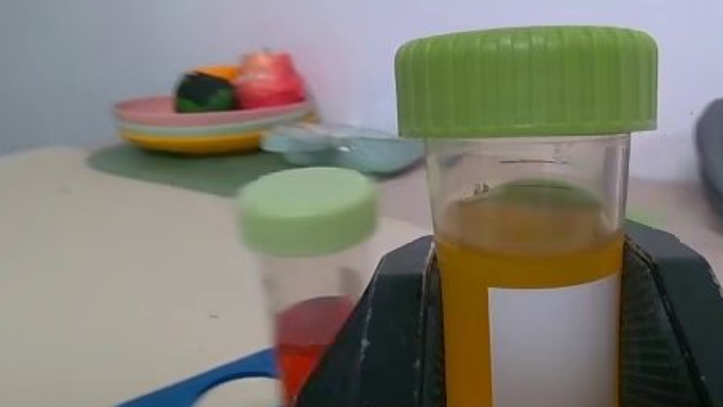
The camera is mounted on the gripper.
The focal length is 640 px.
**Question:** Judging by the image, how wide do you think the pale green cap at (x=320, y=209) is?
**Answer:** Around 33 mm, I'd say.

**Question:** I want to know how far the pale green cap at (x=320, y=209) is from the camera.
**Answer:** I'd estimate 145 mm.

